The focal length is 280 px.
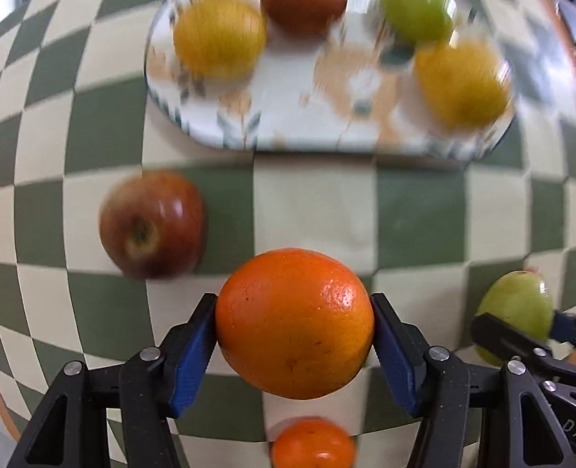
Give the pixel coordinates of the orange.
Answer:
(294, 321)

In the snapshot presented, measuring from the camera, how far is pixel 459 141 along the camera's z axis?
0.157 metres

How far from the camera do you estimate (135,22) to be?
0.164 metres

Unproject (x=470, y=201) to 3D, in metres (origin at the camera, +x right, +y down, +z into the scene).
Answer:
(0.143, -0.024, 0.186)

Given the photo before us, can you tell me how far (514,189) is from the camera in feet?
0.613

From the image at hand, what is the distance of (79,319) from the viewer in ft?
0.596

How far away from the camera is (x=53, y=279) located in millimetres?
178

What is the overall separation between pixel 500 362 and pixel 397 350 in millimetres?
86

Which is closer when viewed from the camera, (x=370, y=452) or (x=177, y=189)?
(x=177, y=189)

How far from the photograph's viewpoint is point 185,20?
0.112 meters

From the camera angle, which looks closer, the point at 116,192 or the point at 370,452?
the point at 116,192

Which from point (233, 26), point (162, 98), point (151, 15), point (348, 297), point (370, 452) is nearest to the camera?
point (348, 297)

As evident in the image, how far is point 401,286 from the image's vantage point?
7.42 inches

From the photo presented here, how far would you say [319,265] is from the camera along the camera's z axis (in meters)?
0.097

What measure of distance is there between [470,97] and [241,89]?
14.3 cm

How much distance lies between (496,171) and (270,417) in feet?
0.903

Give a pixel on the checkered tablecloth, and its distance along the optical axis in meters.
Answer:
[313, 205], 0.182 meters

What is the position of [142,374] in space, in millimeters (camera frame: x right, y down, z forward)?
(-39, 38, 62)

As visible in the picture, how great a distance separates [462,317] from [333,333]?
0.558ft
